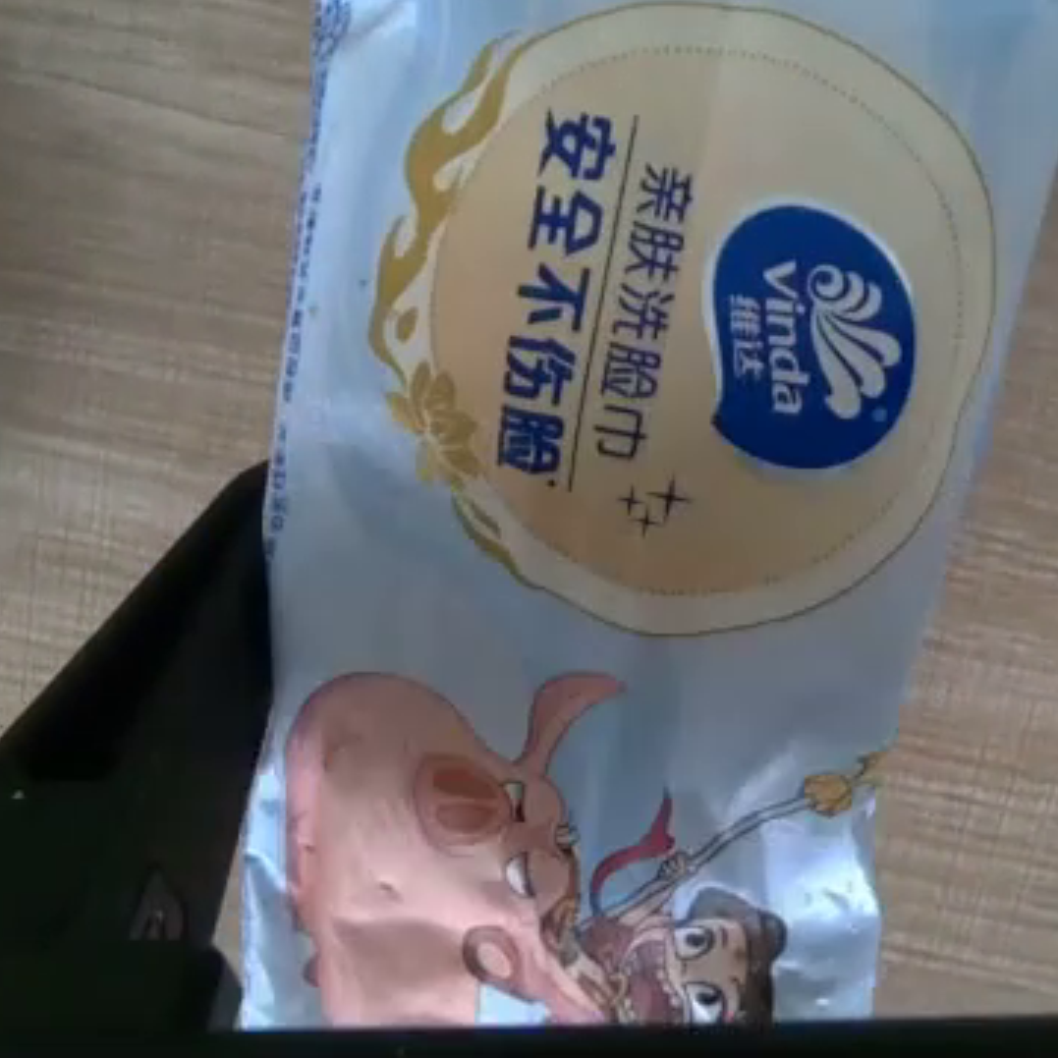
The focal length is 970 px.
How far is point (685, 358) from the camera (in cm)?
8.5
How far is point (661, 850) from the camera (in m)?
0.094
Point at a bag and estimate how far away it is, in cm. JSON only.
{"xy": [664, 237], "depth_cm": 8.3}
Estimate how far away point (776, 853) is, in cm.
9.4
